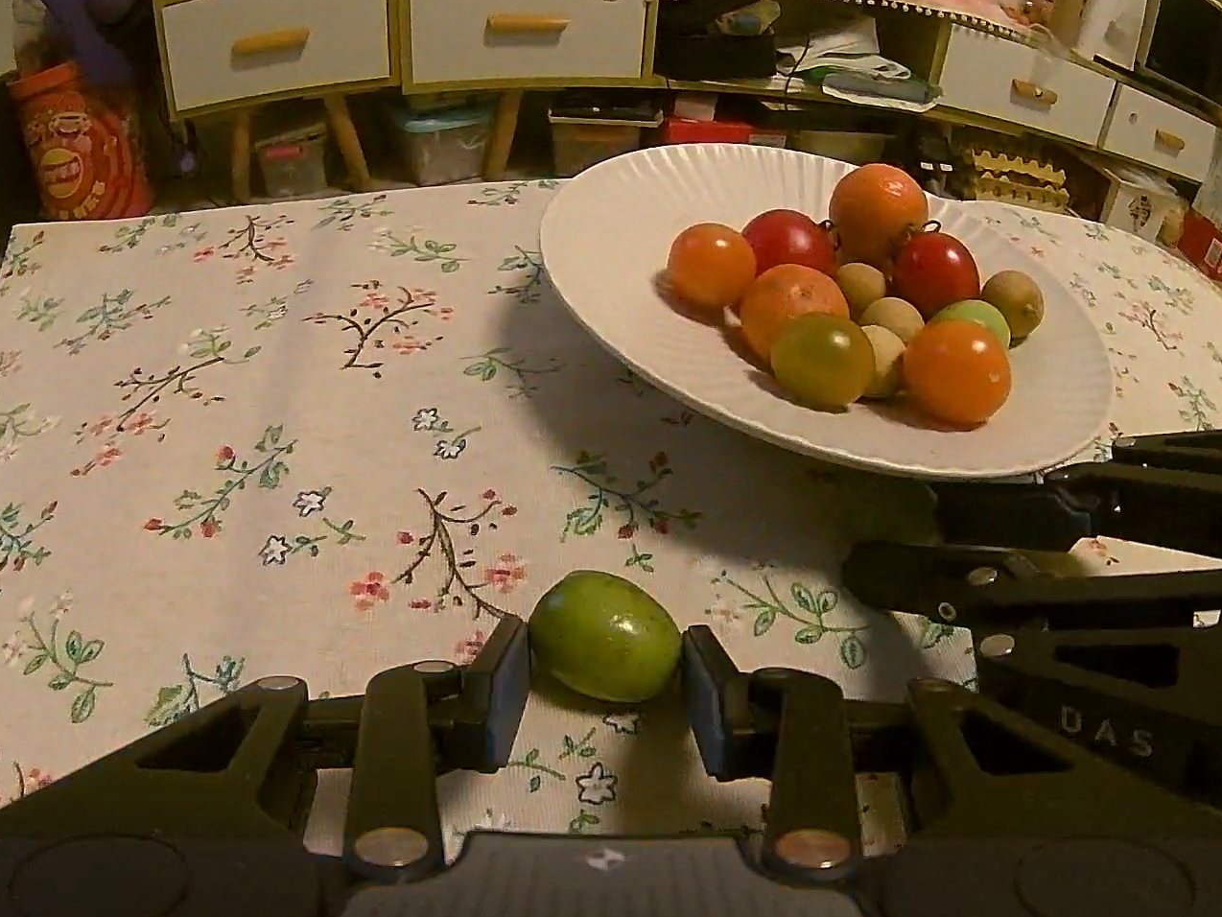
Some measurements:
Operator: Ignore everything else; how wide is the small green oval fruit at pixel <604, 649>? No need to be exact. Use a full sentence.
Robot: A gripper closing on the small green oval fruit at pixel <604, 649> needs an opening of about 3 cm.
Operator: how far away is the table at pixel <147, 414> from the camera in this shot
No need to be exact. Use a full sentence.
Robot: In camera coordinates, the table at pixel <147, 414> has a depth of 21 cm.
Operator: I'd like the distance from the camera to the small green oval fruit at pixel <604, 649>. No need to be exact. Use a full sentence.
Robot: The camera is separated from the small green oval fruit at pixel <604, 649> by 14 cm.
